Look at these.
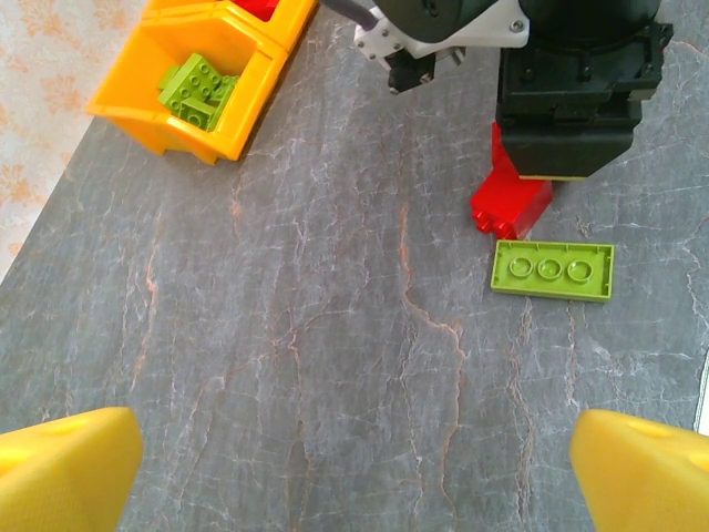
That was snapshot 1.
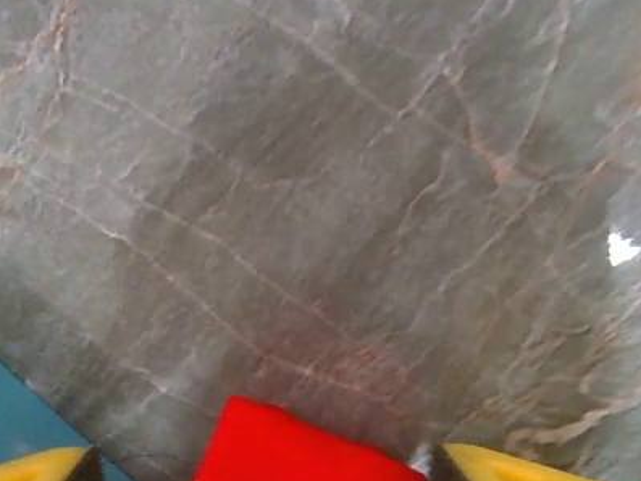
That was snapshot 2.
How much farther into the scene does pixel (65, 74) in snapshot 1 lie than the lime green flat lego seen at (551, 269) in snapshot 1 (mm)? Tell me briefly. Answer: Estimated 334 mm.
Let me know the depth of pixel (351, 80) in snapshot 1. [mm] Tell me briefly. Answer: Around 402 mm.
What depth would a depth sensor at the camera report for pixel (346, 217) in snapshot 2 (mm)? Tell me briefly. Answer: Close to 87 mm.
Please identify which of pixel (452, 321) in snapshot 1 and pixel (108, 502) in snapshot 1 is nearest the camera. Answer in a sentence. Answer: The nearer one is pixel (108, 502) in snapshot 1.
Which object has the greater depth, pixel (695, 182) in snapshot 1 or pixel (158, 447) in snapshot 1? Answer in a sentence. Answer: Pixel (158, 447) in snapshot 1 is further away.
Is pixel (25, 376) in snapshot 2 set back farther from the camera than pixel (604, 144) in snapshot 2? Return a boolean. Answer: True
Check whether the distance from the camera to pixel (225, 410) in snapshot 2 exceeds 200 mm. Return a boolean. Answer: False
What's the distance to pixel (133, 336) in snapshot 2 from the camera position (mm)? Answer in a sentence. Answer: The depth is 98 mm.
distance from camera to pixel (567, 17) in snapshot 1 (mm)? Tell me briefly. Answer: Looks like 168 mm.
